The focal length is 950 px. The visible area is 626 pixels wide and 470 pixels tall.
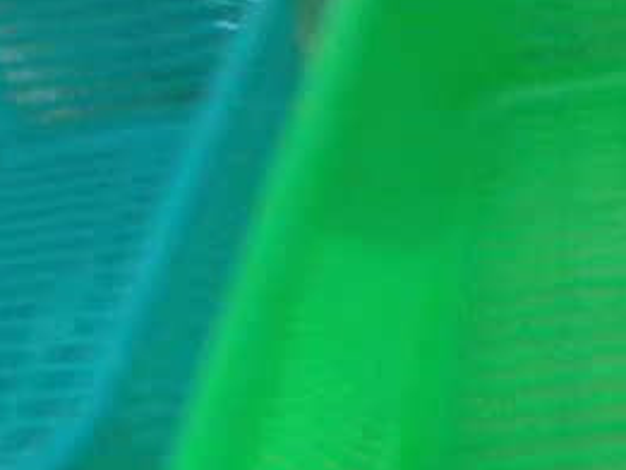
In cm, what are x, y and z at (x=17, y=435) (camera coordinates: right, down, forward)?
(-12.1, 8.3, 41.6)

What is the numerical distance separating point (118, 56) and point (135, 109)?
33 millimetres

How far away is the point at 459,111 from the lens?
1.521 ft

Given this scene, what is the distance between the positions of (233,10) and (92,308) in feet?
0.578

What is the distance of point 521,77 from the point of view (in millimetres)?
467

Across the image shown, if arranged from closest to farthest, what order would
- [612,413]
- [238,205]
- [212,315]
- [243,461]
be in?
[243,461]
[612,413]
[212,315]
[238,205]

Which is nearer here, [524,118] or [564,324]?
[564,324]

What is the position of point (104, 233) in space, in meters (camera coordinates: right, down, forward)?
(-0.105, -0.001, 0.505)

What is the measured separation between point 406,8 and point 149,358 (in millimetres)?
220

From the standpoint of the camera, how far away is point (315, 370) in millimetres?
297

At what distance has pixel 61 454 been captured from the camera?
256 mm

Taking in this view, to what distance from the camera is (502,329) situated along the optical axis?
14.41 inches

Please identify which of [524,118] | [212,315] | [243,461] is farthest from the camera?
[524,118]

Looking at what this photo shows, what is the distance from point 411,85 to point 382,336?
0.452ft

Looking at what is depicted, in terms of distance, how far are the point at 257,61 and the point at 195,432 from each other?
0.601ft

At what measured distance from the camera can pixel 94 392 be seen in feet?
0.876

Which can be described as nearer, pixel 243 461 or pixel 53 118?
pixel 243 461

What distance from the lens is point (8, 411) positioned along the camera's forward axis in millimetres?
430

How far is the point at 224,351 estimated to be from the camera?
0.896 ft

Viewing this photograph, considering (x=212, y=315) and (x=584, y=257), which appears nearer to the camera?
(x=212, y=315)

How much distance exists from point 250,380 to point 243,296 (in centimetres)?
2.9

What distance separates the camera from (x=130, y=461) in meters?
0.300

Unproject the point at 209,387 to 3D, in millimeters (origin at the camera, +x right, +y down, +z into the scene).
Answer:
(-27, 41, 265)
